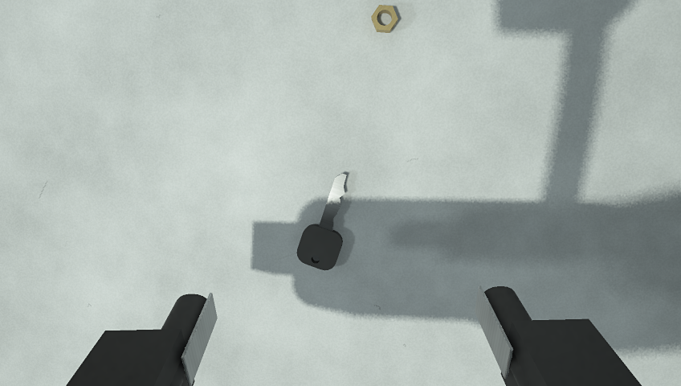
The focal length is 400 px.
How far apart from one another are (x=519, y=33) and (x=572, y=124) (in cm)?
4.4

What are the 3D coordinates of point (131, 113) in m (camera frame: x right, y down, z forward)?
(-0.099, -0.037, 0.188)

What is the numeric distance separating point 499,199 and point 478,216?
0.01 m

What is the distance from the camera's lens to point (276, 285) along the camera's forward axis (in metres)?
0.20

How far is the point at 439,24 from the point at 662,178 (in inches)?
4.51

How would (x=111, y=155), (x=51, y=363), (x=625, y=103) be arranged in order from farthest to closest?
(x=51, y=363)
(x=111, y=155)
(x=625, y=103)

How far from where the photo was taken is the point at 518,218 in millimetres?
177

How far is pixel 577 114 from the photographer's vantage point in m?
0.17

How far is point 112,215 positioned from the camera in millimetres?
198

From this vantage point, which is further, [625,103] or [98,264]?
[98,264]

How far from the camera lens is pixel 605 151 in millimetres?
169

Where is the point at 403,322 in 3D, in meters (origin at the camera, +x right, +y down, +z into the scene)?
(0.030, 0.062, 0.191)

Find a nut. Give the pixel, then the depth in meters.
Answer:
(382, 10), 0.166 meters

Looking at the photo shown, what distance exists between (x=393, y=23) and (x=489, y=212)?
0.09m

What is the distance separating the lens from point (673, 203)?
0.17 meters

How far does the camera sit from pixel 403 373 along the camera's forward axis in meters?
0.20

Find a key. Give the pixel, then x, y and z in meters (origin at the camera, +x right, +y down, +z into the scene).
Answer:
(324, 232), at (-0.007, 0.018, 0.184)

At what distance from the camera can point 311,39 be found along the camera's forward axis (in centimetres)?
17.4

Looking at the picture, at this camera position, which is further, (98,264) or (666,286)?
(98,264)
